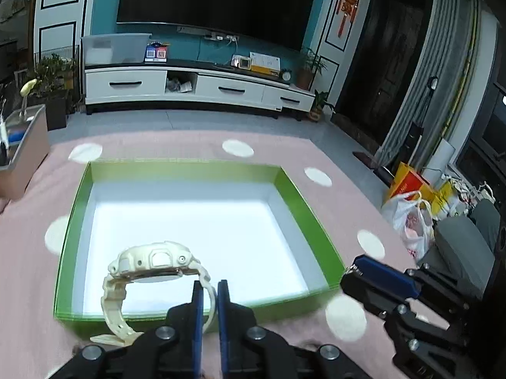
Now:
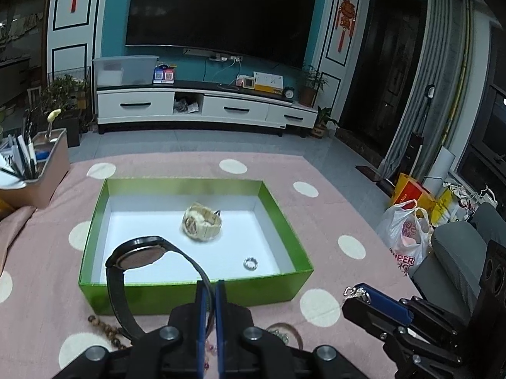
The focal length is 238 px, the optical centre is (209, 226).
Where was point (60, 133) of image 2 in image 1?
[38, 111]
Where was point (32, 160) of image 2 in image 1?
[3, 143]
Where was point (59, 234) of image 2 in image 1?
[34, 232]
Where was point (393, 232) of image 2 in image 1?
[396, 224]
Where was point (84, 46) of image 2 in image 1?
[73, 24]
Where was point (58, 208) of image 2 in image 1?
[34, 199]
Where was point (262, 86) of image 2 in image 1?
[258, 67]
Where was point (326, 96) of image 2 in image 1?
[323, 80]
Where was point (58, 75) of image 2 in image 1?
[44, 55]
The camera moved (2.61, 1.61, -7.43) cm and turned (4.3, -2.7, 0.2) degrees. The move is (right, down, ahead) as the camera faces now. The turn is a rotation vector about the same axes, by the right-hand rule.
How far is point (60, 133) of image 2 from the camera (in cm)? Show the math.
Match in image 1: (38, 111)
Lens distortion: too large to triangulate
Depth ≈ 41.5 cm
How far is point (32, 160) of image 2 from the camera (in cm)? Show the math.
Match in image 1: (3, 143)
Lens distortion: too large to triangulate
Depth ≈ 34.9 cm
